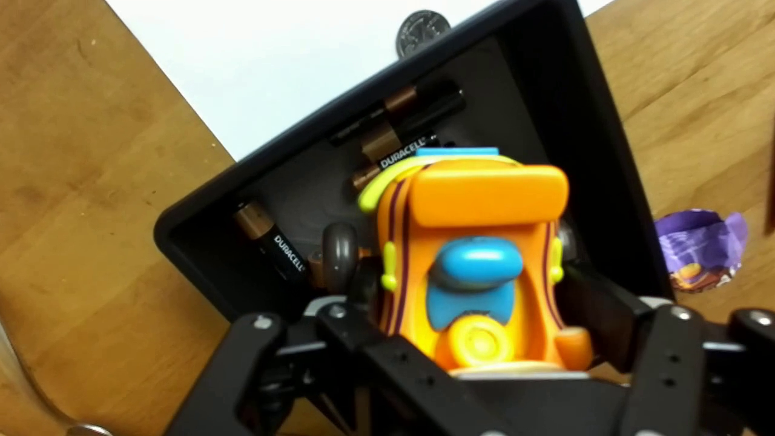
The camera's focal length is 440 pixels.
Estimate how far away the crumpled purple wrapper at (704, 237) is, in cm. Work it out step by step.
Real span ≈ 4.1 cm
Opposite edges: (696, 209), (719, 285)
Apparent span = √((719 - 696)² + (285 - 209)²) = 79 px
Depth = focal length × real span / apparent span = 440 × 4.1 / 79 = 22.8 cm
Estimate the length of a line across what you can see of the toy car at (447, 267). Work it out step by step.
Real span ≈ 6.2 cm
Opposite edges: (381, 277), (561, 251)
Apparent span = √((561 - 381)² + (277 - 251)²) = 182 px
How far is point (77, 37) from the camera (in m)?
0.17
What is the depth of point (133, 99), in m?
0.19
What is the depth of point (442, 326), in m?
0.14
